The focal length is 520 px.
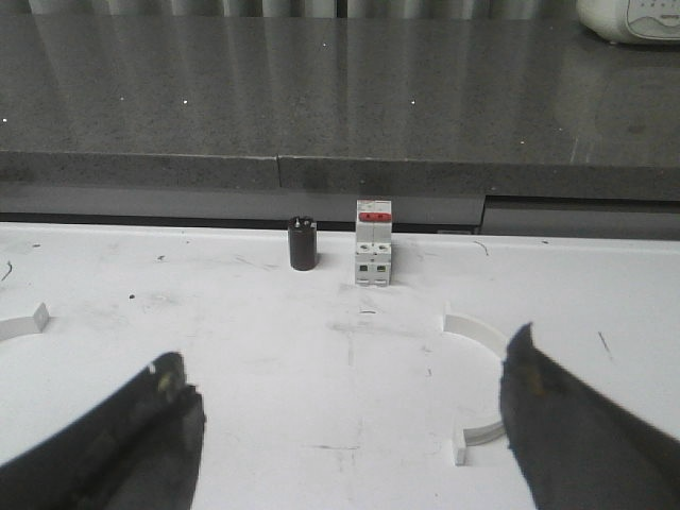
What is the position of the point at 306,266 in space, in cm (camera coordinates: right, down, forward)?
(-3.2, 2.5, 55.0)

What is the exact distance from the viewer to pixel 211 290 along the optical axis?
1.735 ft

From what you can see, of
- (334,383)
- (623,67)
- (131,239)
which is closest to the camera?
(334,383)

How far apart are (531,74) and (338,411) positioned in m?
0.59

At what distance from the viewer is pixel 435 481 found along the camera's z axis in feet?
1.19

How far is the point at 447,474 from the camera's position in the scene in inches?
14.47

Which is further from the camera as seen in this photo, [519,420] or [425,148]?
[425,148]

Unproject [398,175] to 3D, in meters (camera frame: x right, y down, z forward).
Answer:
(0.067, -0.071, 0.558)

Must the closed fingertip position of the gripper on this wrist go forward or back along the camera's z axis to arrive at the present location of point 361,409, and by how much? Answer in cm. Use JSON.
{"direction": "forward", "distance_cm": 29.5}

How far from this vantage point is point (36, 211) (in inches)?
24.75

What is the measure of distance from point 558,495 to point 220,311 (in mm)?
442

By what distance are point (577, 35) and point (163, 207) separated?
0.78 metres

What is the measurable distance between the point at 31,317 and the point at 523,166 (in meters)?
0.49

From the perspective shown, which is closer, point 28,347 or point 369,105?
point 28,347

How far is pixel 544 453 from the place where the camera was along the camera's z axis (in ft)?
0.30

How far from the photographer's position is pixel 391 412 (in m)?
0.41

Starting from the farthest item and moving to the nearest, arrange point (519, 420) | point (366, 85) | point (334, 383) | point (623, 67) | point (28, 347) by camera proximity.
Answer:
point (623, 67) > point (366, 85) > point (28, 347) > point (334, 383) > point (519, 420)

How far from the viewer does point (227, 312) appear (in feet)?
1.65

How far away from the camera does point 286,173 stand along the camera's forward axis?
569 mm

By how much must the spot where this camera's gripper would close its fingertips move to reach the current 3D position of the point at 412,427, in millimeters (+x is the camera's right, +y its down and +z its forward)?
(55, 108, 282)

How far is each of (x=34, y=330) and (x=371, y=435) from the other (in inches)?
12.59

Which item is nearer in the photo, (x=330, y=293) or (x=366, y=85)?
(x=330, y=293)

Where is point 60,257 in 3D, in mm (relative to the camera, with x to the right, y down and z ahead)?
(-302, 16, 576)

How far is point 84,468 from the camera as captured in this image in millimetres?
71

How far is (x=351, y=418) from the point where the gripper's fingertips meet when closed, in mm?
307

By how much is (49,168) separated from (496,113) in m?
0.53

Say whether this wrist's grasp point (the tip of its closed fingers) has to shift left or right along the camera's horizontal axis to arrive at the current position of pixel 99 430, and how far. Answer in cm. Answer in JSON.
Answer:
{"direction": "left", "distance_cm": 3.9}
